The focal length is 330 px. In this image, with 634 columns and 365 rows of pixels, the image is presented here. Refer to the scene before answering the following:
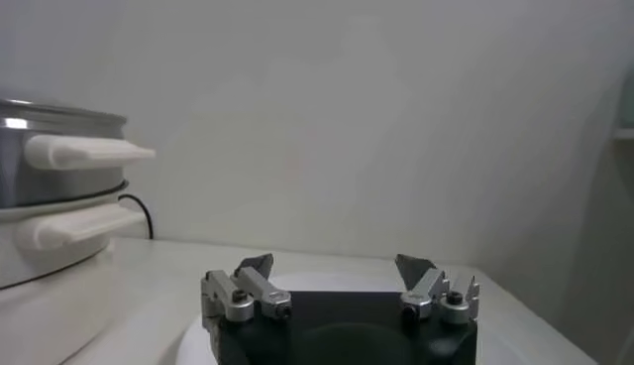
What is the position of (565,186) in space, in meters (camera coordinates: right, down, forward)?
(0.474, 0.006, 0.623)

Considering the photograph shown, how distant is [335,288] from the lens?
43.8 cm

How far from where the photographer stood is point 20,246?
23.5 centimetres

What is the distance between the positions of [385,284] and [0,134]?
1.456ft

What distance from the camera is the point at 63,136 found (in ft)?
0.82

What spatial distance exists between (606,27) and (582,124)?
6.80 inches

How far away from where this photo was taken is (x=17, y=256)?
235 mm

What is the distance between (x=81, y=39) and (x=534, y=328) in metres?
0.87

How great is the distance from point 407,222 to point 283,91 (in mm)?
343

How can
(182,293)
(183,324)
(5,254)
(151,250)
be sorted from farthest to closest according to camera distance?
(151,250)
(182,293)
(183,324)
(5,254)

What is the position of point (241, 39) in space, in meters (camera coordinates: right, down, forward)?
(-0.145, -0.264, 0.590)

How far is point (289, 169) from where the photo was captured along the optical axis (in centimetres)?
61.6

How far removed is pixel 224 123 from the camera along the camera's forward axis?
607 millimetres

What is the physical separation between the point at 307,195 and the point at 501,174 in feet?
1.23

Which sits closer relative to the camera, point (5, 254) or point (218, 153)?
point (5, 254)

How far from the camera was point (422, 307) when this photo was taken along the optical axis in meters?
0.14

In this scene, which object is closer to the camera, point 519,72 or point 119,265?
point 119,265

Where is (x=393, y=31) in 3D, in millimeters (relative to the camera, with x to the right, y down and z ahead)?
(132, -275, 582)

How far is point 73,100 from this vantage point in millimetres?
609

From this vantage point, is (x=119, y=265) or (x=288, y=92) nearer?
(x=119, y=265)

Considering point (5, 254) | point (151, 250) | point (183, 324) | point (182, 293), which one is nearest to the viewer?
point (5, 254)

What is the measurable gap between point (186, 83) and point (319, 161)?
0.28m

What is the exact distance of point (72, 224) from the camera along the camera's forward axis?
0.798 feet
